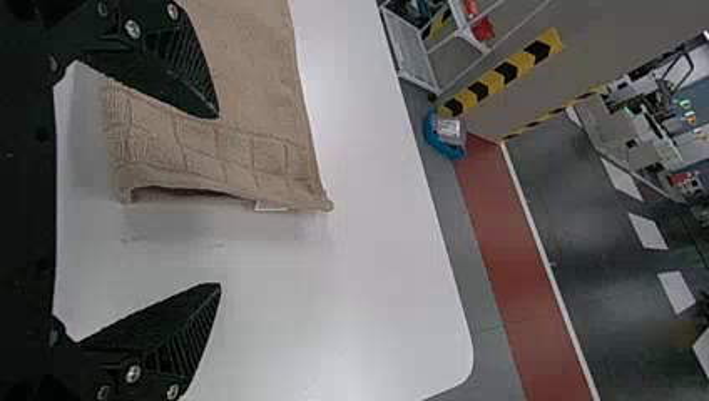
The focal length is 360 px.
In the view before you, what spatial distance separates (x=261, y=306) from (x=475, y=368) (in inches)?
66.01

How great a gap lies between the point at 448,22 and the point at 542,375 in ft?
7.432

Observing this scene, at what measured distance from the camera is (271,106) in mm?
330

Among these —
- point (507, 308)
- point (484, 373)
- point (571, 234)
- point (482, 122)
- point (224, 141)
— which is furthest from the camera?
point (571, 234)

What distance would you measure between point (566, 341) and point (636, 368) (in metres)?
1.339

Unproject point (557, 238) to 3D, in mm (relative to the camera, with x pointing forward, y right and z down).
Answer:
(3073, 1682, 333)

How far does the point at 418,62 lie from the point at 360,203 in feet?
7.271

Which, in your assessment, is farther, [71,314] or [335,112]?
[335,112]

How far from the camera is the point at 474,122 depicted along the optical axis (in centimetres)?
254.7

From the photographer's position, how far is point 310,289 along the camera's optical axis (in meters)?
0.293

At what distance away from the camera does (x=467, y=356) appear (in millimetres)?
379

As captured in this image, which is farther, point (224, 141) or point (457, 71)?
point (457, 71)

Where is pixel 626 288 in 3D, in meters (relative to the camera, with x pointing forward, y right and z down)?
(3.895, 2.884, 0.968)

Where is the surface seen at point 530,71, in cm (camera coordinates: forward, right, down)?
(211.7, 100.3, -75.2)

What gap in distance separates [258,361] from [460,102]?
231.1cm

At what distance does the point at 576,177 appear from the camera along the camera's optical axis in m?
4.290

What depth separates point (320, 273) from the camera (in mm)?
305

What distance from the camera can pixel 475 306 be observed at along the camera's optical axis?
72.82 inches

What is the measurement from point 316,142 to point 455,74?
2203 millimetres

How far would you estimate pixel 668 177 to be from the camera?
10.735 metres

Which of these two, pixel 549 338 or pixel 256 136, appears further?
pixel 549 338

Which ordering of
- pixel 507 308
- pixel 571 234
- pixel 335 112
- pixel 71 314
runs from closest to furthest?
1. pixel 71 314
2. pixel 335 112
3. pixel 507 308
4. pixel 571 234

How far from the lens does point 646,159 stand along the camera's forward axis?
22.536ft
